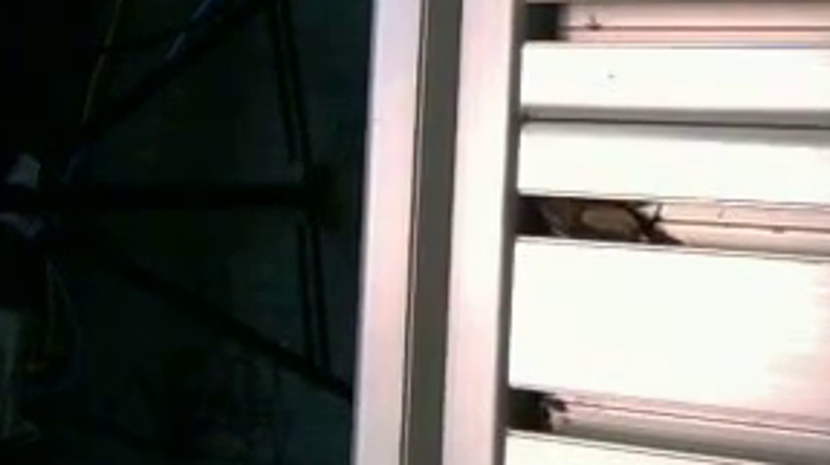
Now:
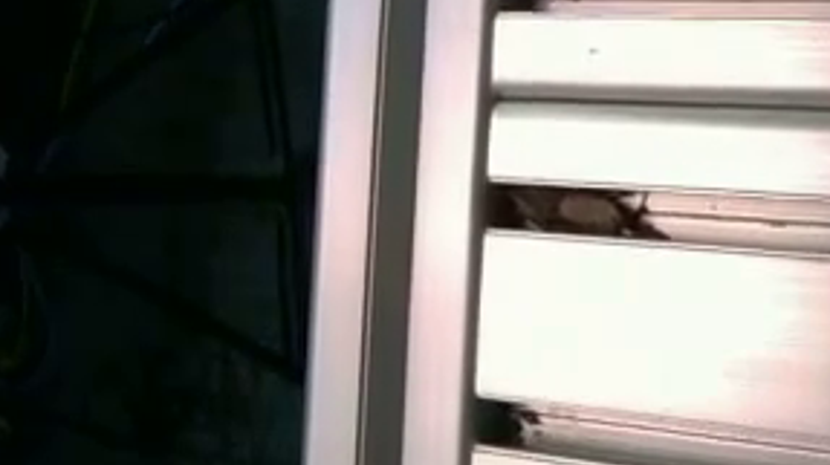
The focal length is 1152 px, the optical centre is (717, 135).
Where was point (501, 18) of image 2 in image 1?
[528, 48]
